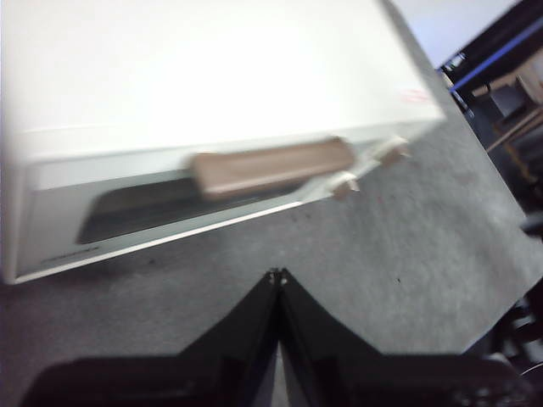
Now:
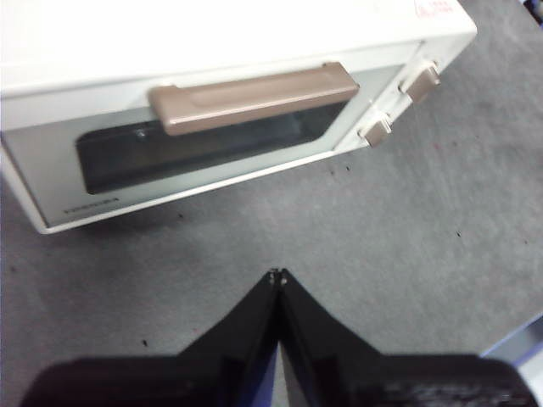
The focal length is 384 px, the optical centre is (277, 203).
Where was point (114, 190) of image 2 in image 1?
[102, 239]
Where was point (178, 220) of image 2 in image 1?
[149, 266]
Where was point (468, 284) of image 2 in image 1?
[408, 327]
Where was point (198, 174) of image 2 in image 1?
[185, 222]
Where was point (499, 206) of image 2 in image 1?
[428, 255]
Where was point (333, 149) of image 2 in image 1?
[300, 200]
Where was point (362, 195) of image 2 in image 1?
[321, 242]
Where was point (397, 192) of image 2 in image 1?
[349, 240]
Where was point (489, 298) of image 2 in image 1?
[424, 339]
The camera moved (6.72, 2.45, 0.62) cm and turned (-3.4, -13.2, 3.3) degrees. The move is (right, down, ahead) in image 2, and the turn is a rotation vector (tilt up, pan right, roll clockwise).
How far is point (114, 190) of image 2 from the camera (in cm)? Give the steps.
Same point in image 1: (102, 239)
Lens distortion: small
Corrected for the turn = (102, 239) rotated by (3.4, 13.2, -3.3) degrees = (202, 221)
Disparity in x = 202 − 114 = 88 px
Pixels from centre = 202 − 277 = -75 px
Depth = (focal length × move right − pixels from centre × move ahead) ÷ disparity = (384 × 6.72 − (-75) × 0.62) ÷ 88 = (2580.48 − (-46.5)) ÷ 88 = 2626.98 ÷ 88 = 29.9 cm
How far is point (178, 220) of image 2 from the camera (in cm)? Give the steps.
Same point in image 1: (149, 266)
Lens distortion: small
Corrected for the turn = (149, 266) rotated by (3.4, 13.2, -3.3) degrees = (245, 245)
Disparity in x = 245 − 178 = 67 px
Pixels from centre = 245 − 277 = -32 px
Depth = (focal length × move right − pixels from centre × move ahead) ÷ disparity = (384 × 6.72 − (-32) × 0.62) ÷ 67 = (2580.48 − (-19.84)) ÷ 67 = 2600.32 ÷ 67 = 38.8 cm
